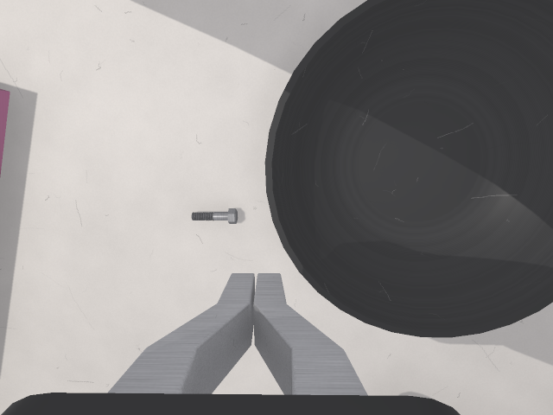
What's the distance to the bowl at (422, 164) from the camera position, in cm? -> 20.1
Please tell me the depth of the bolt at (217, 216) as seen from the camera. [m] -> 0.214
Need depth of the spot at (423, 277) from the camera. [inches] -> 7.8
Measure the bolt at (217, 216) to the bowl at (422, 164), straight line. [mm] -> 114
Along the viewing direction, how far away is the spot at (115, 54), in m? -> 0.207
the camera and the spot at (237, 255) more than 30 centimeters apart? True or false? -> false
